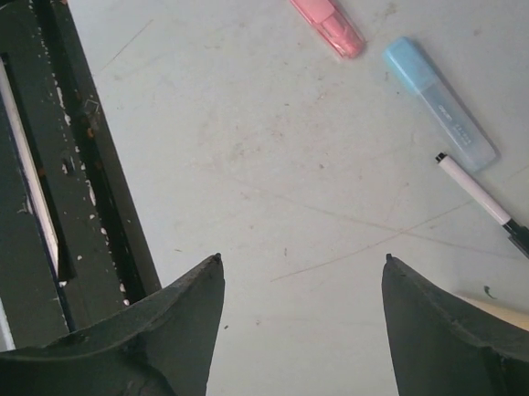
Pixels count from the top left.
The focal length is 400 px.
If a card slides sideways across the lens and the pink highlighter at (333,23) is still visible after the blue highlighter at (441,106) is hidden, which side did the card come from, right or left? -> right
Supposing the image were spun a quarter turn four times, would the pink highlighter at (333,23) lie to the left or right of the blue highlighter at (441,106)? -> left
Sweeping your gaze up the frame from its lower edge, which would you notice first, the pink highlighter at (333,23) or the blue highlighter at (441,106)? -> the blue highlighter
